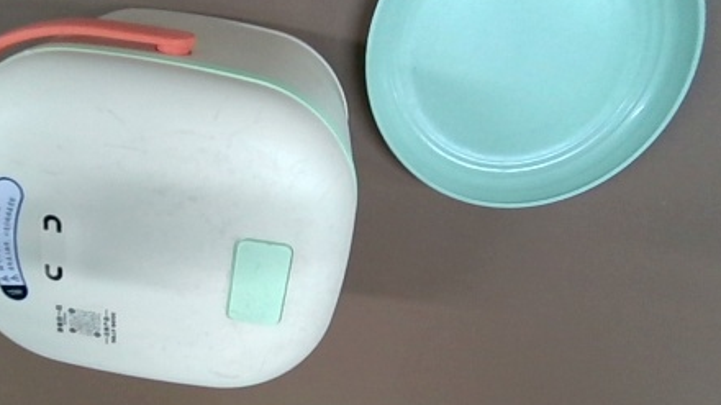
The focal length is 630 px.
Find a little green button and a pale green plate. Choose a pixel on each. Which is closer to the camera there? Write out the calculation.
Little green button: pixel (261, 263), depth ≈ 27.7 cm
Pale green plate: pixel (538, 30), depth ≈ 39.3 cm
Comparison: 27.7 < 39.3
Answer: little green button
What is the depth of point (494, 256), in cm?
47.8
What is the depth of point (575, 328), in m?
0.50
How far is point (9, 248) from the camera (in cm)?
28.3
